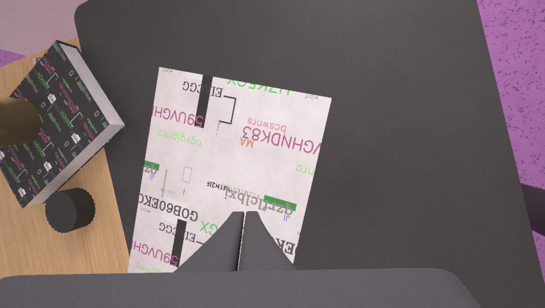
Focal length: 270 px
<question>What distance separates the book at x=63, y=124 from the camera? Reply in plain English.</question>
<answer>About 34.5 centimeters from the camera.</answer>
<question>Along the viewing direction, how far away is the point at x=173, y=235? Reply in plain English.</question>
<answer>About 34.2 centimeters.</answer>
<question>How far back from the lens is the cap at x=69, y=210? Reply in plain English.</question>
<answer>It's roughly 35.2 centimeters from the lens.</answer>
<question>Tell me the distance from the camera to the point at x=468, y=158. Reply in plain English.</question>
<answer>Its depth is about 24.9 centimeters.</answer>
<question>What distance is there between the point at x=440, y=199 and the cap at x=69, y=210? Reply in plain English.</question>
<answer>I'd say 42.9 centimeters.</answer>
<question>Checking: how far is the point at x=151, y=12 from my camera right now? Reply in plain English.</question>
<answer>Approximately 33.1 centimeters.</answer>
